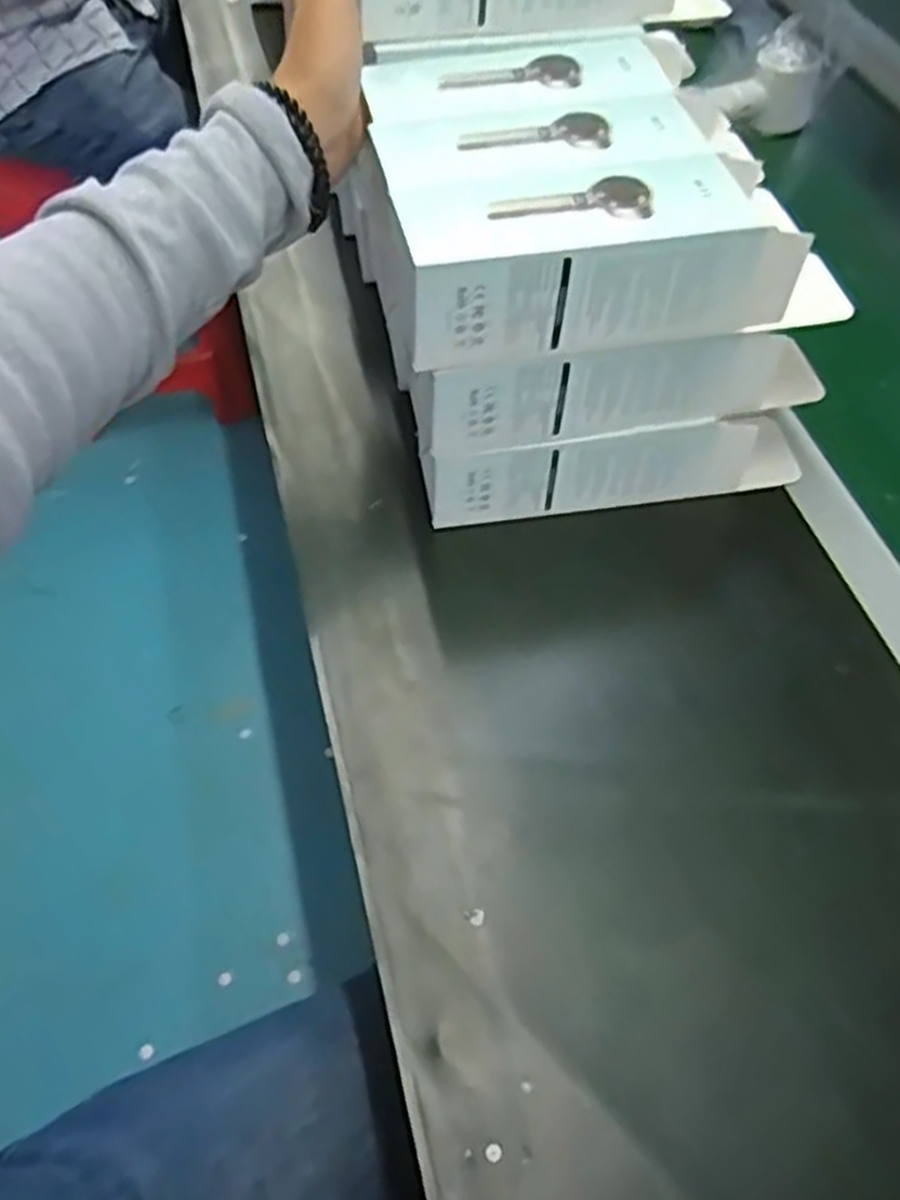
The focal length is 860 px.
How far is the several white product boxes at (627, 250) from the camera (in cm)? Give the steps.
Edges: (366, 279), (833, 279)
Actual size ≈ 24.3 cm
Size in pixels = 833 - 366 = 467 px
Distance from the camera = focal length · actual size / size in pixels = 860 · 24.3 / 467 = 44.7 cm
